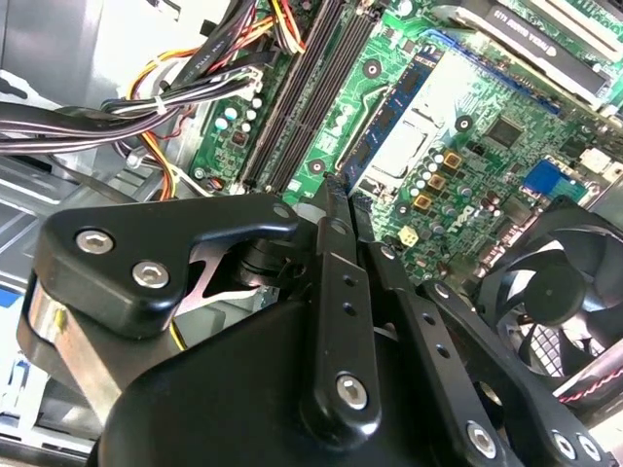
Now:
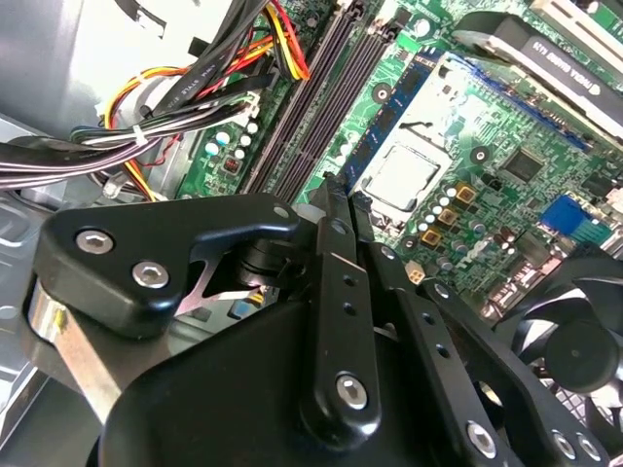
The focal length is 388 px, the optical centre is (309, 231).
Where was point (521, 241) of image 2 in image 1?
[507, 205]
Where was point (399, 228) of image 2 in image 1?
[393, 194]
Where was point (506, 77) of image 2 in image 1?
[477, 45]
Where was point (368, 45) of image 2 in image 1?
[357, 24]
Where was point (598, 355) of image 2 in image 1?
[568, 291]
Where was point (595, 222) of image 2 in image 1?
[572, 182]
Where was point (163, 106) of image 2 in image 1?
[179, 80]
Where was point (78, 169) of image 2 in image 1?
[108, 136]
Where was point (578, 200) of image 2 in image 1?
[557, 164]
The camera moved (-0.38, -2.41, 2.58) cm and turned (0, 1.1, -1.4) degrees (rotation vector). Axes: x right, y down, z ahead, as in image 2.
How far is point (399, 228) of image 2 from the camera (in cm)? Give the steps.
Same point in image 1: (393, 194)
Lens distortion: small
Corrected for the turn = (393, 194) rotated by (0, -1.1, 1.4) degrees = (386, 196)
Shift in y = 196 - 228 = -32 px
Pixels from centre = 196 - 231 = -35 px
Depth = (focal length * move down - pixels from centre * move ahead) / shift = (388 * (-2.41) - (-35) * 2.58) / (-32) = (-935.08 - (-90.3)) / (-32) = -844.78 / (-32) = 26.4 cm
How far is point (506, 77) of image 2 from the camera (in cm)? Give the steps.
Same point in image 1: (477, 45)
Lens distortion: small
Corrected for the turn = (477, 45) rotated by (0, -1.1, 1.4) degrees = (473, 51)
Shift in x = 473 - 506 = -33 px
Pixels from centre = 473 - 309 = 164 px
Depth = (focal length * move right - pixels from centre * move ahead) / shift = (388 * (-0.38) - 164 * 2.58) / (-33) = (-147.44 - 423.12) / (-33) = -570.56 / (-33) = 17.3 cm
